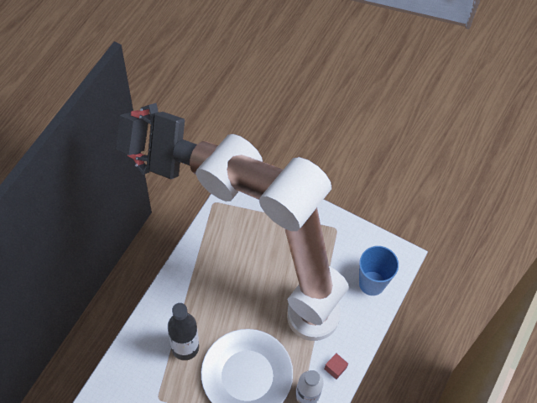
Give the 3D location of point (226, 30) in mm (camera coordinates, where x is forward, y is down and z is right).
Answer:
(3134, -591, -147)

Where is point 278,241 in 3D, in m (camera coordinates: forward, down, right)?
(2.081, 0.092, 0.024)

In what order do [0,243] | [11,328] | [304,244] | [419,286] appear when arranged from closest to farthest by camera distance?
[304,244] < [0,243] < [11,328] < [419,286]

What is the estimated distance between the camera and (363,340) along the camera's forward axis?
1.980m

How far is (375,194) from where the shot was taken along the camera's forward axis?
286.1cm

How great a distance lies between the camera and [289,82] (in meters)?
3.044

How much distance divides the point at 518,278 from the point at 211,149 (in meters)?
1.373

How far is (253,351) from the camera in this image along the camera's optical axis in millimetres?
1956

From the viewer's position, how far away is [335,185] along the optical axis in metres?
2.871

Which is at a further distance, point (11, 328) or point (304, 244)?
point (11, 328)

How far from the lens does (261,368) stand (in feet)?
6.362

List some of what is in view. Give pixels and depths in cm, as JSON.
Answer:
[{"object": "cup", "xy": [377, 269], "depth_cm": 203.6}, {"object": "cube", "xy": [336, 366], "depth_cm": 191.4}]

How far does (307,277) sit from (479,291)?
43.99 inches

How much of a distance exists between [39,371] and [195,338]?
856 millimetres

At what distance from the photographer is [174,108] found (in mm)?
2981

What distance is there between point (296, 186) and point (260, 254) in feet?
1.769

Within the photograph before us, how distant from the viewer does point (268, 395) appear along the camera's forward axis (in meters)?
1.910

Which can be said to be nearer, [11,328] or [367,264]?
[367,264]
